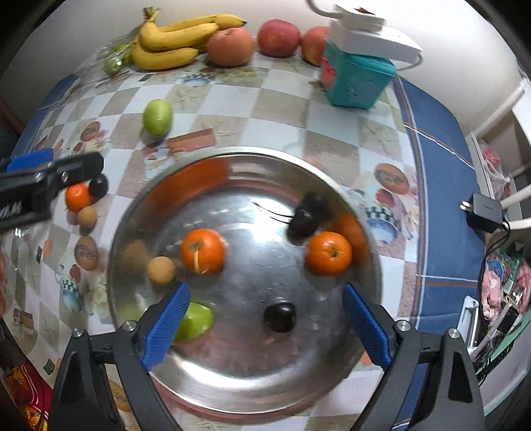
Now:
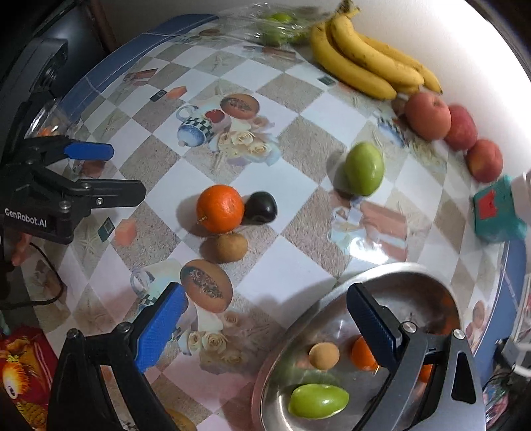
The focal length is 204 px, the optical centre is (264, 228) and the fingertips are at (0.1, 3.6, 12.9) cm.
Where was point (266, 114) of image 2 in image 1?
[104, 127]
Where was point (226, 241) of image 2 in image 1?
[80, 213]
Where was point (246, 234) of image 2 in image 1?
[96, 206]
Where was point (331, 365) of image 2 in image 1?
[166, 276]
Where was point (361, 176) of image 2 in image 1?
[150, 125]
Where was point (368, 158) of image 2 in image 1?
[150, 110]
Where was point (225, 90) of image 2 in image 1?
[82, 127]
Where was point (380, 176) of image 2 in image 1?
[168, 116]
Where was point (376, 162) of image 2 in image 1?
[159, 109]
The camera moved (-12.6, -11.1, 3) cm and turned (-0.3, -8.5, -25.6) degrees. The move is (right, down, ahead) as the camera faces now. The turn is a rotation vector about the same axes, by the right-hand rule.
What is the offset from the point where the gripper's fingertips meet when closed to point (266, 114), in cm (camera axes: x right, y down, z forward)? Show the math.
In image 1: (104, 127)
Lens distortion: too large to triangulate
Estimated depth ≈ 20.9 cm
Right of the camera ≈ 0.3 cm
Down from the camera ≈ -13.1 cm
From the fingertips = (right, down, depth) − fingertips = (0.3, -13.1, 20.9) − (0.1, 3.6, 12.9) = (0.2, -16.7, 8.0) cm
Between the fingers? no
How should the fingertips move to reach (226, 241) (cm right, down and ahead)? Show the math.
In image 1: (80, 213)
Lens distortion: too large to triangulate
Estimated depth ≈ 15.6 cm
Right of the camera = (x − centre x) × depth ÷ focal length = (226 − 264) × 15.6 ÷ 204 = -2.9 cm
Down from the camera = (y − centre y) × depth ÷ focal length = (241 − 228) × 15.6 ÷ 204 = 1.0 cm
From the fingertips = (right, down, depth) − fingertips = (-2.9, 1.0, 15.6) − (0.1, 3.6, 12.9) = (-3.0, -2.6, 2.7) cm
Between the fingers? no
